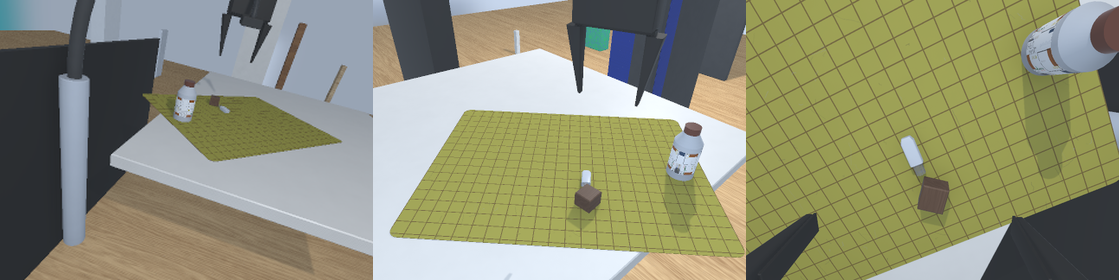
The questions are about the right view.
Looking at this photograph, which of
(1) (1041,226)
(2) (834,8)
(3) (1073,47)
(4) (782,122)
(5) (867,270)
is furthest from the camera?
(1) (1041,226)

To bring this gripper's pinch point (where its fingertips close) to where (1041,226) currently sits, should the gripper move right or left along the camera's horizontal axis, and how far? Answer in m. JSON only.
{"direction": "right", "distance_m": 0.386}

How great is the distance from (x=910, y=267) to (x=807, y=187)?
19.1 cm

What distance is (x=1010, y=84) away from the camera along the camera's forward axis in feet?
0.858

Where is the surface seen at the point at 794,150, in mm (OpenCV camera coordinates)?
(-181, 13, 282)

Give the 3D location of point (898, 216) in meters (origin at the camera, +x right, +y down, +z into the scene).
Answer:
(-0.048, 0.109, 0.307)

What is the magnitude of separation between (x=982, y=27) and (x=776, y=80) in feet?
0.826

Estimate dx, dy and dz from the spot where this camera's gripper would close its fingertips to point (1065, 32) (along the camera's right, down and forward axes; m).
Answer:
(0.116, -0.127, 0.065)

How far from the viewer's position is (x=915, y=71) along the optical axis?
0.258 meters

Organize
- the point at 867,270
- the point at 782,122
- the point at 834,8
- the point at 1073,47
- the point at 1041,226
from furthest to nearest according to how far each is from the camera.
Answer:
the point at 1041,226 > the point at 867,270 > the point at 782,122 > the point at 834,8 > the point at 1073,47

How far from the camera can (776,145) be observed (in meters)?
0.281

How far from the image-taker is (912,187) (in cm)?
29.5

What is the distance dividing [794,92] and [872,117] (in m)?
0.098

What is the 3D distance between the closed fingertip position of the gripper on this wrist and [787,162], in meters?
0.257

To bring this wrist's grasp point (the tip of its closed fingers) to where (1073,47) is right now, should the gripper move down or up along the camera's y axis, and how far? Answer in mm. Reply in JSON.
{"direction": "up", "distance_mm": 114}

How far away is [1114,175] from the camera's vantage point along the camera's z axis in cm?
29.1

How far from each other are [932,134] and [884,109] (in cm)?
6.9

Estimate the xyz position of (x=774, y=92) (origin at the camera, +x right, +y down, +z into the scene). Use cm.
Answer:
(-19.4, -5.7, 26.4)

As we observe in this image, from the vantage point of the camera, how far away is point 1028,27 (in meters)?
0.246

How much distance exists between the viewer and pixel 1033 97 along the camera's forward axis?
0.265m

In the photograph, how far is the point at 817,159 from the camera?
0.285 metres

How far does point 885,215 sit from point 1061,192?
0.247 meters

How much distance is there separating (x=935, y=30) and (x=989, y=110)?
0.371 feet

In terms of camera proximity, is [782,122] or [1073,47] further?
[782,122]

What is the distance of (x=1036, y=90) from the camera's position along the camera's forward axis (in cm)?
26.3

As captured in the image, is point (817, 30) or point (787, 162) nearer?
point (817, 30)
